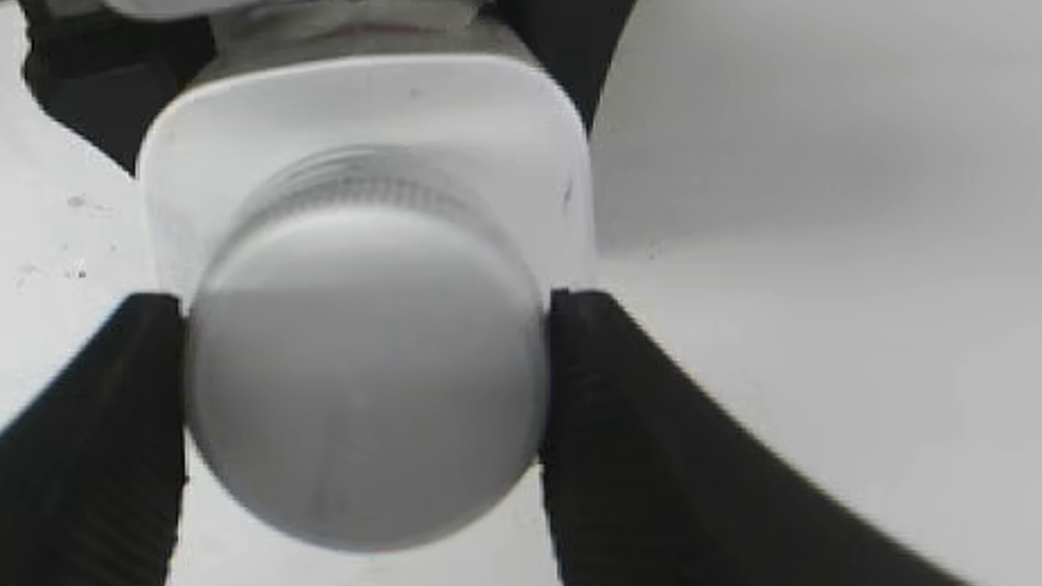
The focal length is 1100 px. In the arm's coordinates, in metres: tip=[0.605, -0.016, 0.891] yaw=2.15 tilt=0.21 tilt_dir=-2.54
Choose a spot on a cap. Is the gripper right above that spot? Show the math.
Cap: at (364, 402)
Spot straight below the gripper: (368, 378)
Gap right in the image ~ -0.001 m
Gap up in the image ~ 0.003 m
Image right, in the arm's axes = (cos(yaw), sin(yaw)) = (cos(2.15), sin(2.15)) = (-0.547, 0.837)
Image up, in the arm's axes = (-sin(yaw), cos(yaw)) = (-0.837, -0.547)
Move = gap right * image right + gap up * image up = -0.001 * (-0.547, 0.837) + 0.003 * (-0.837, -0.547) = (-0.002, -0.002) m
Target = tip + move = (0.605, -0.016) + (-0.002, -0.002) = (0.603, -0.018) m
Length of the move = sqrt((-0.002)**2 + (-0.002)**2) = 0.003 m
Lined up (within 0.02 m)? 0.003 < 0.02, so yes
